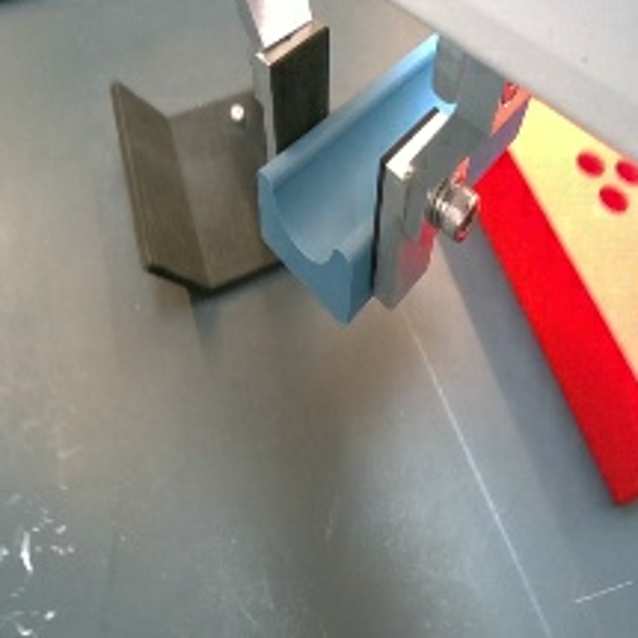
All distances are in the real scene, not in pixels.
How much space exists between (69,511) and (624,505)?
0.872 ft

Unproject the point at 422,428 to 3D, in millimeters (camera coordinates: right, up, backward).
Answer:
(53, -42, -237)

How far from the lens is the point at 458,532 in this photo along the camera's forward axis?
0.709 ft

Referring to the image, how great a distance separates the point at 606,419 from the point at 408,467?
95mm

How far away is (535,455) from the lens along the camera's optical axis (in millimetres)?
231

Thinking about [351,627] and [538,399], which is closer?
[351,627]

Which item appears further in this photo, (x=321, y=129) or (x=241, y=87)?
(x=241, y=87)

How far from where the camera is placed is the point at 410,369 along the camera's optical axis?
25.1cm

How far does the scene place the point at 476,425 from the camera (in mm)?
238

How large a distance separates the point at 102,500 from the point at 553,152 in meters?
0.268

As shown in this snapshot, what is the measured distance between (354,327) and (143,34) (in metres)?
0.266

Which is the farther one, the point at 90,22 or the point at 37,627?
the point at 90,22

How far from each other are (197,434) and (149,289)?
0.078 m

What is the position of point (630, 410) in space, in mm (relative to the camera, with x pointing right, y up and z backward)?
(137, -30, -201)

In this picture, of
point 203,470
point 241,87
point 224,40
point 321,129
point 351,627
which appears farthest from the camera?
point 224,40

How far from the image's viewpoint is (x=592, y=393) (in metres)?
0.222

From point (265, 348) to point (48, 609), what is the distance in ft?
0.436

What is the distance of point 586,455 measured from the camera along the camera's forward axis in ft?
0.757

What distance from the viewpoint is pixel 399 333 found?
0.260 m

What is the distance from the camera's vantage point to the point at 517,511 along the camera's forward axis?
8.65 inches

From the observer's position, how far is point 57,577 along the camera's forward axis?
0.208m

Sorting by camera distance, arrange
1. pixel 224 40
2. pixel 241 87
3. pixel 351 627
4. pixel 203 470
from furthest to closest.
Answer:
pixel 224 40 → pixel 241 87 → pixel 203 470 → pixel 351 627

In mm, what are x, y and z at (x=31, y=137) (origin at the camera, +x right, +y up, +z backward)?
(-203, 96, -325)
